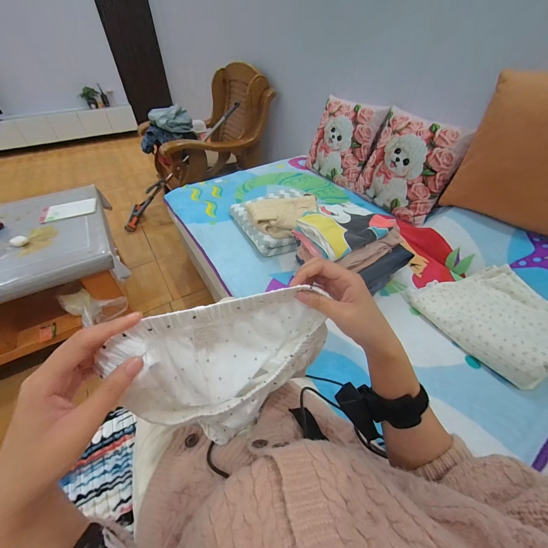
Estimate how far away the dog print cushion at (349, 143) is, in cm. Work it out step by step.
Edge pixels: (359, 103), (326, 178)
True size ≈ 41.2 cm
Apparent size = sqrt((359 - 326)^2 + (178 - 103)^2) = 82 px
Focal length ≈ 260 px
Distance from the camera = focal length * true size / apparent size = 260 * 41.2 / 82 = 130.6 cm
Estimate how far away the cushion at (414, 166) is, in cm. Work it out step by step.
Edge pixels: (433, 121), (390, 213)
True size ≈ 41.5 cm
Apparent size = sqrt((433 - 390)^2 + (213 - 121)^2) = 102 px
Distance from the camera = focal length * true size / apparent size = 260 * 41.5 / 102 = 105.8 cm
